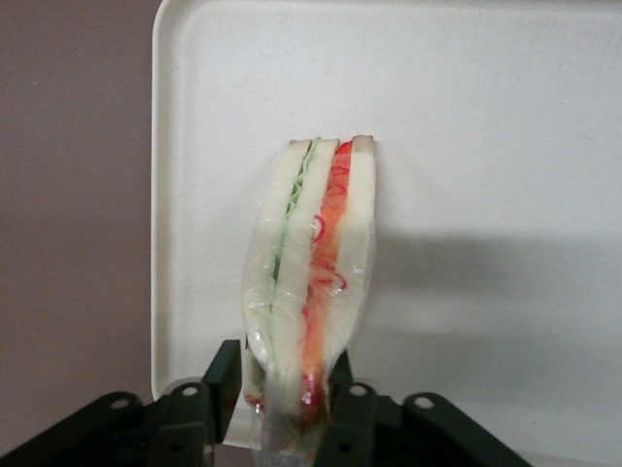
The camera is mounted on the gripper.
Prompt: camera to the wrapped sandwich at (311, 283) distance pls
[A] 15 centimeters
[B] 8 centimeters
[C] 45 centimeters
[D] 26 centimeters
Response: A

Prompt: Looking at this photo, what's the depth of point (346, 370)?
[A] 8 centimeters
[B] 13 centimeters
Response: B

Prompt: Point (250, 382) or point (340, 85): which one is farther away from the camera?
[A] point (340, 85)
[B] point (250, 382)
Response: A

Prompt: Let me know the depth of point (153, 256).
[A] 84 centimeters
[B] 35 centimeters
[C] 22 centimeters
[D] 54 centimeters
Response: C

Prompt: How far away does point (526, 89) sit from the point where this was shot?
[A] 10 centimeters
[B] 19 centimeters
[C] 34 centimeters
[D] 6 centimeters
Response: B

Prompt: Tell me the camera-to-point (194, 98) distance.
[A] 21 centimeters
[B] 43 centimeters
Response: A

